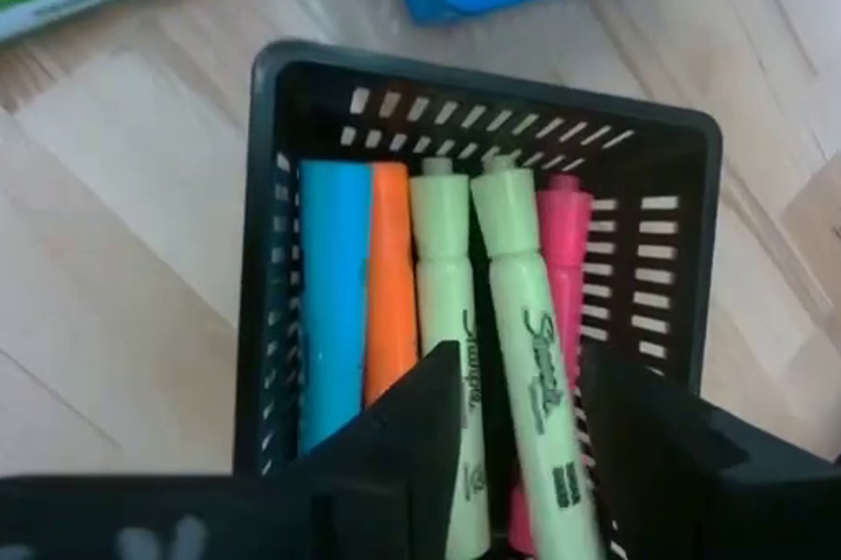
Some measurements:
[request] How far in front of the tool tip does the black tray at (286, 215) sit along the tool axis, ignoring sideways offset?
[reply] 2.1 centimetres in the pointing direction.
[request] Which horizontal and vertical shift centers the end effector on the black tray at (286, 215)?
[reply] You'd go 5.2 centimetres to the left and 2.5 centimetres up.
